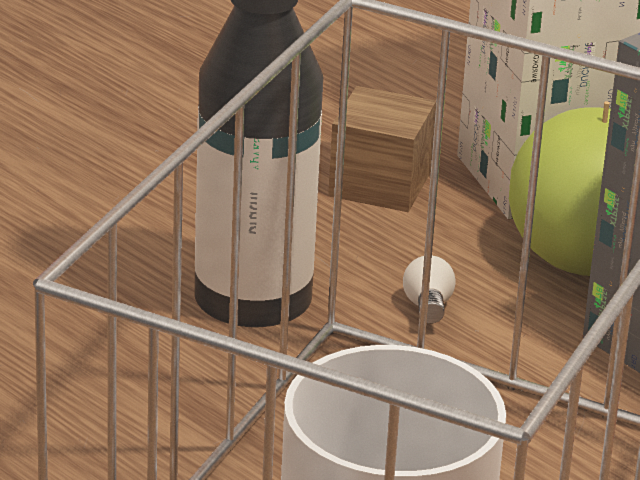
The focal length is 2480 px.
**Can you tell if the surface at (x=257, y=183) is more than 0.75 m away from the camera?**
yes

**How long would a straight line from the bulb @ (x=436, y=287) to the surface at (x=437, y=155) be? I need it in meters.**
0.097 m

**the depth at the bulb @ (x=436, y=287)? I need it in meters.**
1.152 m

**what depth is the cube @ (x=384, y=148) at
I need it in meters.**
1.227 m

